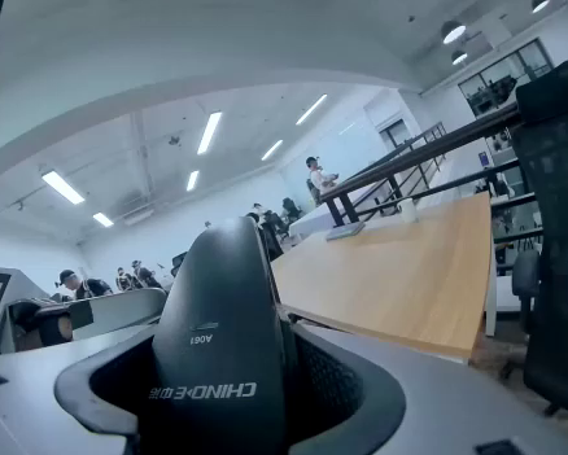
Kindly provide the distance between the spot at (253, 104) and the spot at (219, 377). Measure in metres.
5.3

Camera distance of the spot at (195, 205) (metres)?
5.6

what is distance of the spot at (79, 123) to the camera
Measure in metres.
0.7

